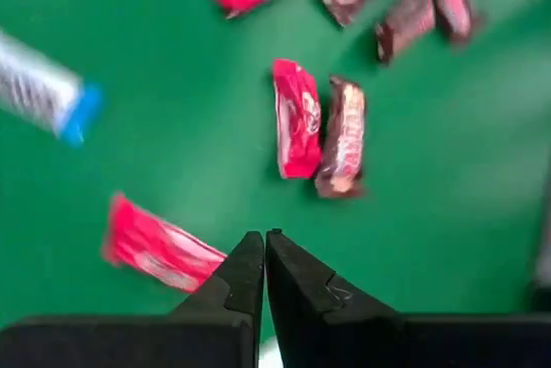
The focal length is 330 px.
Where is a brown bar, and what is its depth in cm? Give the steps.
Location: (343, 133)
Endpoints: (337, 197), (345, 81)
Span in pixels = √((345 - 337)² + (197 - 81)²) = 116 px
Physical span ≈ 8.7 cm
Depth = focal length × physical span / span in pixels = 330 × 8.7 / 116 = 24.7 cm
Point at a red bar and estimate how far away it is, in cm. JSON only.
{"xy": [159, 250], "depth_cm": 18.5}
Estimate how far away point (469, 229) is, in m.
0.294
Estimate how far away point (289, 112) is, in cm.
23.3
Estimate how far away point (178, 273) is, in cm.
18.8
